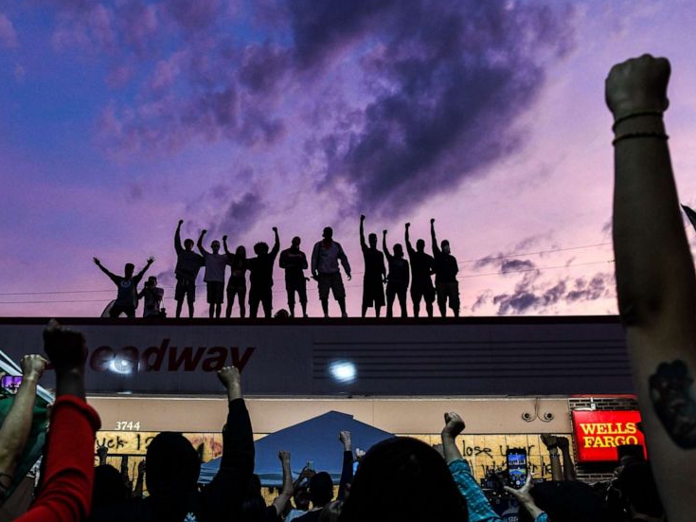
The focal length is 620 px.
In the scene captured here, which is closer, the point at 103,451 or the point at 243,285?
the point at 103,451

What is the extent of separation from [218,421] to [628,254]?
16261 millimetres

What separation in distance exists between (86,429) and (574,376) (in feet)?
48.8

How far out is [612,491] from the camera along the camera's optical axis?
4980 millimetres

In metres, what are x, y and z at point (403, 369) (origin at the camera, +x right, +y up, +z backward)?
(1.31, -2.59, -14.89)

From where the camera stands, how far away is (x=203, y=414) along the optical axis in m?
16.3

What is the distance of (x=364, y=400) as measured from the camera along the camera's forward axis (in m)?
16.4

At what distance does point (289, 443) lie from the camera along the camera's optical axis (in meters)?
10.6

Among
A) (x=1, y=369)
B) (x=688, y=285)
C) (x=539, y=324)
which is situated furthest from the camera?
(x=539, y=324)

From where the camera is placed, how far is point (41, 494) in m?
1.50

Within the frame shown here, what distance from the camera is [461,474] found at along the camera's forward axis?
9.09 ft

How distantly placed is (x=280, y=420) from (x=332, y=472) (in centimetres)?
599

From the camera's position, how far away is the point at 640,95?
4.20 ft

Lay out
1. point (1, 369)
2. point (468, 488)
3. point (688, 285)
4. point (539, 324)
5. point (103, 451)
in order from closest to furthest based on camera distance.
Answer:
point (688, 285) < point (468, 488) < point (1, 369) < point (103, 451) < point (539, 324)

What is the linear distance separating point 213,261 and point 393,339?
502 centimetres

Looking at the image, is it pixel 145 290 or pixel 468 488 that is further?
pixel 145 290

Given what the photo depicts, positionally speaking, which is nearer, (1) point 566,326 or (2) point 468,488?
(2) point 468,488

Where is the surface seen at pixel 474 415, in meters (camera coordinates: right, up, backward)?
(3.34, -4.09, -16.74)

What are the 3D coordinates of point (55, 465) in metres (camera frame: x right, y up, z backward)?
(-0.76, -0.53, -1.57)

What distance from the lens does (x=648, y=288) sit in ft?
3.88

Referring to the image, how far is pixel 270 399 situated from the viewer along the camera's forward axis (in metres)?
16.2

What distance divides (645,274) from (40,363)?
2.58 meters

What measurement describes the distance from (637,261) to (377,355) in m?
13.9
